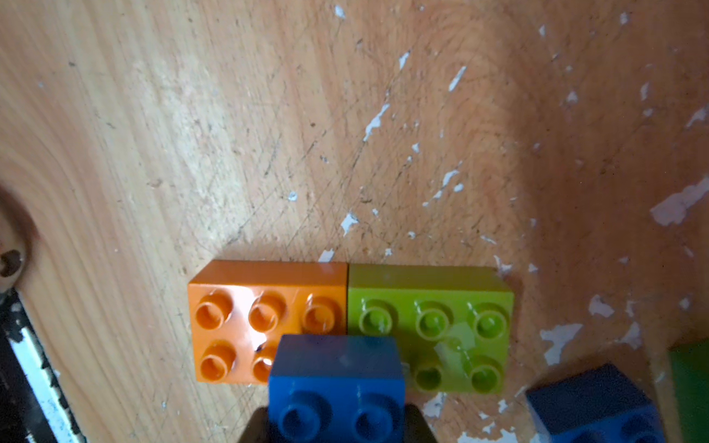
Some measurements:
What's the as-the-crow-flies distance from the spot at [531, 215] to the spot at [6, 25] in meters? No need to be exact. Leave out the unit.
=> 0.18
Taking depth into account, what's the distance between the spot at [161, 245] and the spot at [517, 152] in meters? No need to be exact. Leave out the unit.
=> 0.12
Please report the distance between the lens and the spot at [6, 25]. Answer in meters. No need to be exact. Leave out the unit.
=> 0.11
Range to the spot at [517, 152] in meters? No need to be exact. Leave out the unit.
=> 0.12
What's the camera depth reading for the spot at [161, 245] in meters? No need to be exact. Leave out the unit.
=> 0.13
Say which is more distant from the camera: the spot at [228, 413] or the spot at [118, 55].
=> spot at [228, 413]
